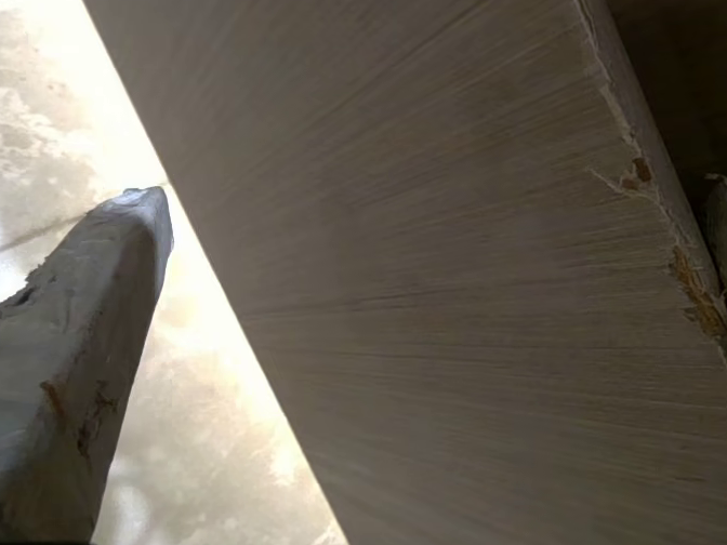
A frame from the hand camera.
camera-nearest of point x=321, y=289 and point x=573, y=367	Point x=573, y=367
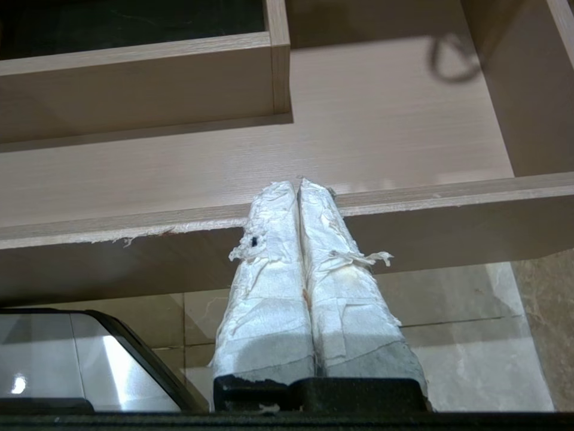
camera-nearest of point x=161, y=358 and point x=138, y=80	Point x=138, y=80
